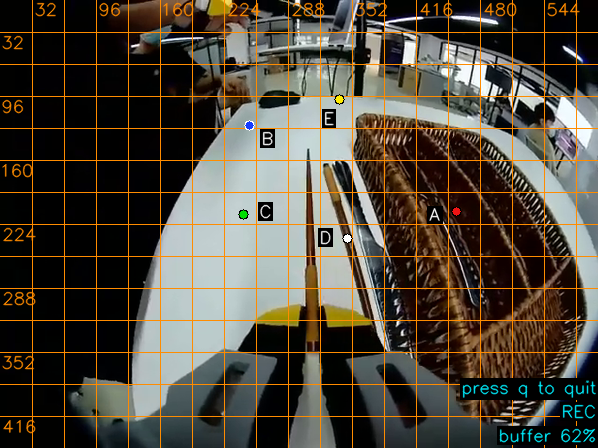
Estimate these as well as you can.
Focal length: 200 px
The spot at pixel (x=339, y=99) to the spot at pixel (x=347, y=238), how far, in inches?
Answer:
around 16.9 in
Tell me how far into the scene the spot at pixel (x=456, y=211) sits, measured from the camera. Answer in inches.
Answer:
around 6.2 in
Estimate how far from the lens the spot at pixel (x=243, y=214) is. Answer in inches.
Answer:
around 7.2 in
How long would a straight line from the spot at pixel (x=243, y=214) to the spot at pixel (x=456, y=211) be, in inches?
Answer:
around 8.4 in
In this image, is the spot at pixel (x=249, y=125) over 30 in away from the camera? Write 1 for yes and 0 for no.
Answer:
0
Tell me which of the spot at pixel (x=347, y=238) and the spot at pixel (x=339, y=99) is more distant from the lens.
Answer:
the spot at pixel (x=339, y=99)
